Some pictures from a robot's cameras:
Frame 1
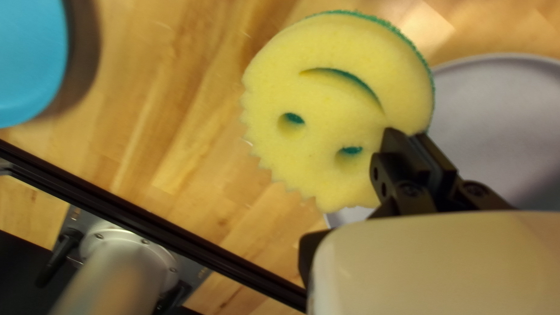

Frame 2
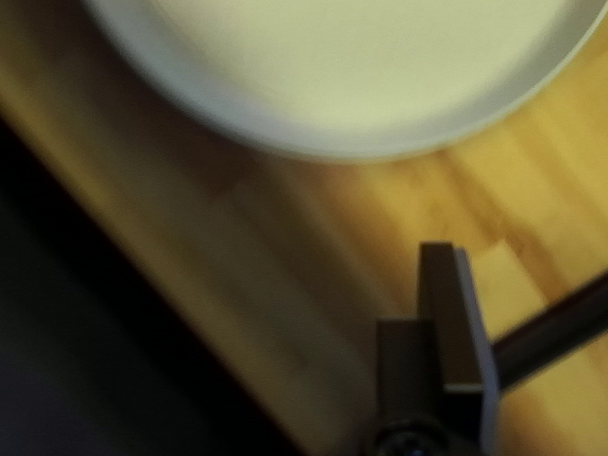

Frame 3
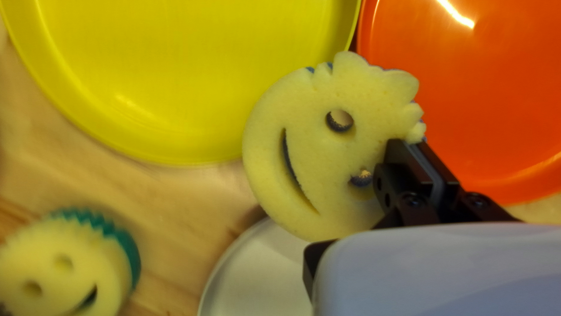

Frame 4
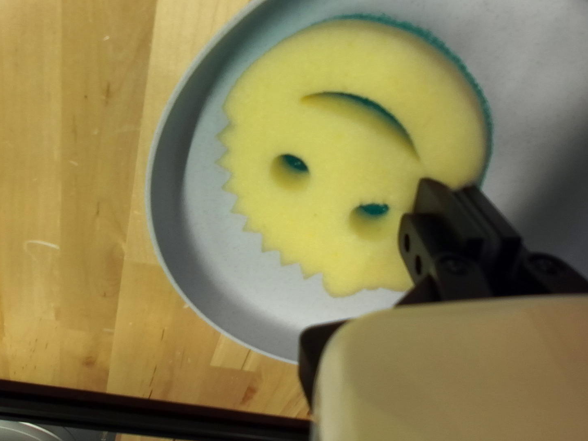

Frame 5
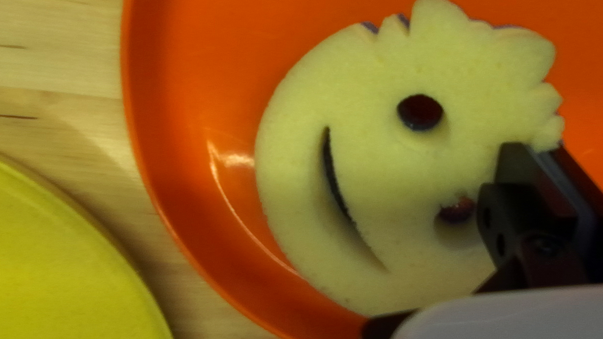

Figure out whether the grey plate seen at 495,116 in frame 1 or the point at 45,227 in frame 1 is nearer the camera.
the grey plate seen at 495,116 in frame 1
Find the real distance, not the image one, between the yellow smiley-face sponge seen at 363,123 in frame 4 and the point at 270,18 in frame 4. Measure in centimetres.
6.0 centimeters
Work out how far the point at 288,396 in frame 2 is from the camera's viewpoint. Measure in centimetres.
43.6 centimeters
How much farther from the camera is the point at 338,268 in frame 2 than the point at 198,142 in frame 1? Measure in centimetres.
11.8 centimeters
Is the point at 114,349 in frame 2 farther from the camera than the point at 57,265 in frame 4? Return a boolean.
true
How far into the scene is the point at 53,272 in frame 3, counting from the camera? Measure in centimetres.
24.5 centimeters
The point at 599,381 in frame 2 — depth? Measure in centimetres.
43.8 centimeters
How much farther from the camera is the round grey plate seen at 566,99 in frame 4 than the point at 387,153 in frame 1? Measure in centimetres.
6.3 centimeters
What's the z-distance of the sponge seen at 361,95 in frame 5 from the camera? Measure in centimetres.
16.1 centimeters
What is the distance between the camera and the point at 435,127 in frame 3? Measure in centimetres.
26.5 centimeters
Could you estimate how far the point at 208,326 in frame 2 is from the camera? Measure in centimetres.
42.5 centimeters
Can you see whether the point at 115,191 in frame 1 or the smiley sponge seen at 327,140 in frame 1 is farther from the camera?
the point at 115,191 in frame 1
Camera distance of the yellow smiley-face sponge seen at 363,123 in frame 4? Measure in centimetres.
14.1 centimeters
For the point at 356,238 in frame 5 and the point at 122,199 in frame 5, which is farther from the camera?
the point at 122,199 in frame 5
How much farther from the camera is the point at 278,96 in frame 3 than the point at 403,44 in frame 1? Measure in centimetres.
3.1 centimeters
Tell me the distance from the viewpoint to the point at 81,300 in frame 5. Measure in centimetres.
22.6 centimeters
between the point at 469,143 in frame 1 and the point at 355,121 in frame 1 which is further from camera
the point at 469,143 in frame 1
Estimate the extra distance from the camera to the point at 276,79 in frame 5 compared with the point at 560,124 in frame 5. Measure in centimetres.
5.1 centimeters
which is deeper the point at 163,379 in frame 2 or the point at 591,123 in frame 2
the point at 163,379 in frame 2
